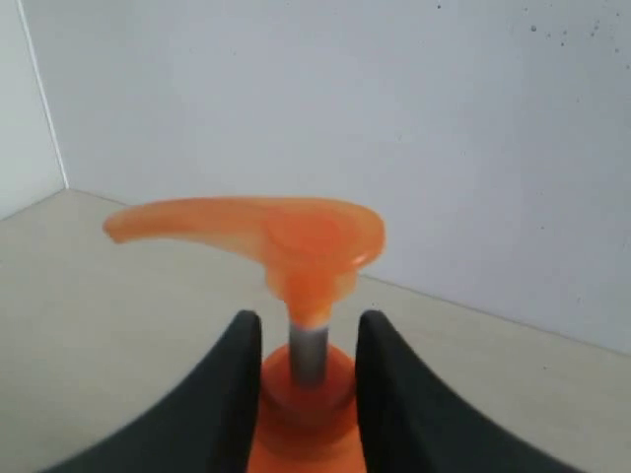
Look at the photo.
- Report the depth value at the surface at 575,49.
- 0.366 meters
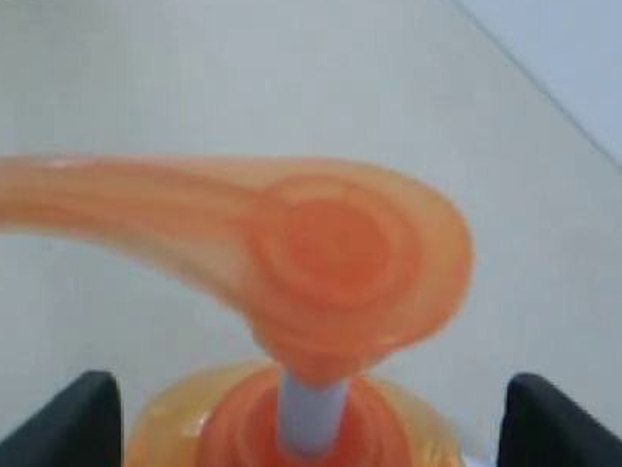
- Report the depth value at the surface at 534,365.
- 0.425 meters
